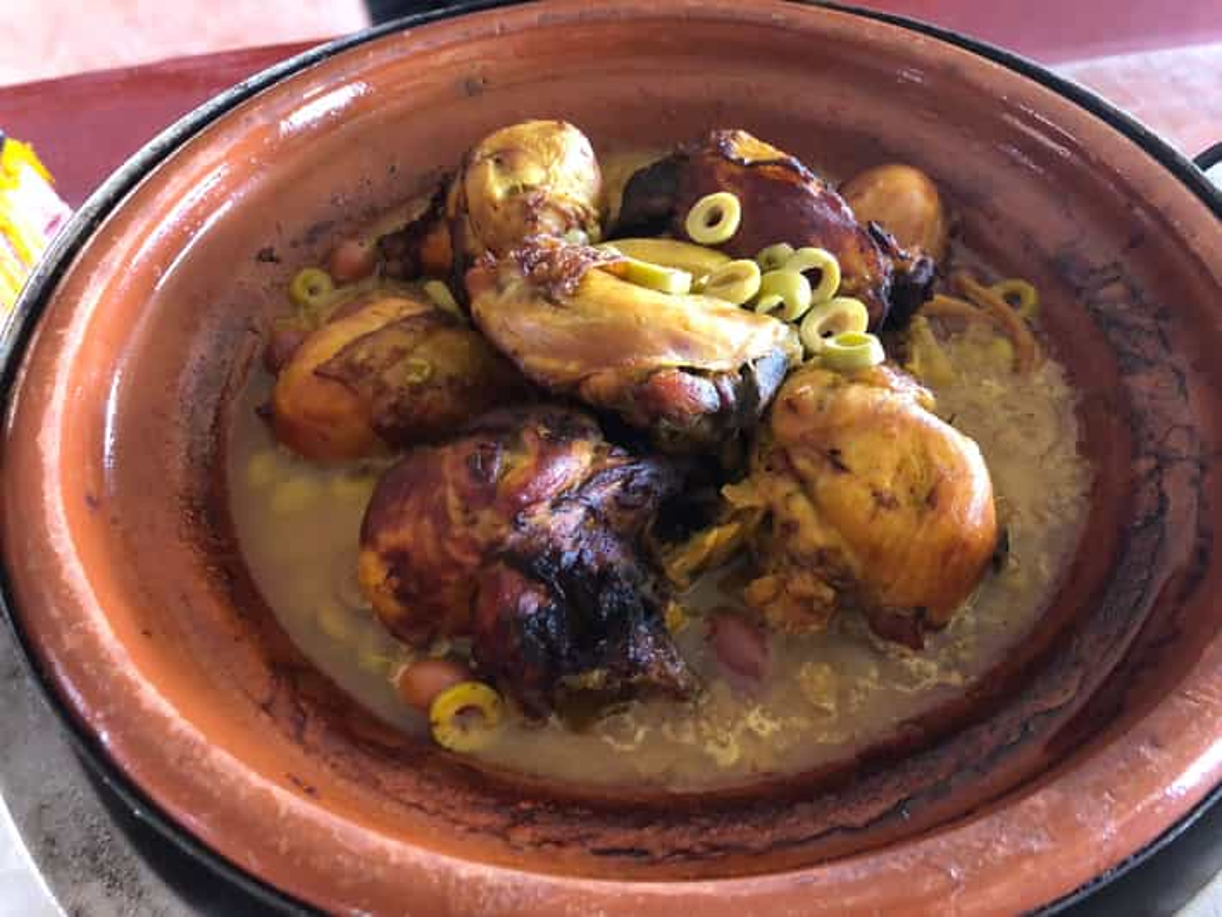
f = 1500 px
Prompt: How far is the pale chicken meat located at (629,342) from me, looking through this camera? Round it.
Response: 18 in, roughly.

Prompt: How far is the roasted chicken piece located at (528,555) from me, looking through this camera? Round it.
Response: 17 in, roughly.

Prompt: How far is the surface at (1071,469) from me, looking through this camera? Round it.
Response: 20 in, roughly.

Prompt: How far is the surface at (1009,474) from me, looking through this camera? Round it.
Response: 20 in, roughly.

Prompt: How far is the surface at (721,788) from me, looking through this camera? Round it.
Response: 17 in, roughly.

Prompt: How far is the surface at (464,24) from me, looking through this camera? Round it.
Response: 23 in, roughly.

